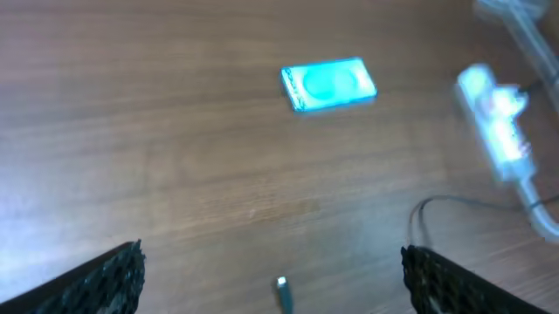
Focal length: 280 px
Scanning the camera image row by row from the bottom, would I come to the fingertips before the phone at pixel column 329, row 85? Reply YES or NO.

YES

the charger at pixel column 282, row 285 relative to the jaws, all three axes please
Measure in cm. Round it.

Right: 0 cm, then down: 18 cm, then forward: 14 cm

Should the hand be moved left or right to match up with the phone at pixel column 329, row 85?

Right

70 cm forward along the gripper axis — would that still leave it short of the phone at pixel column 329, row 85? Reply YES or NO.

NO

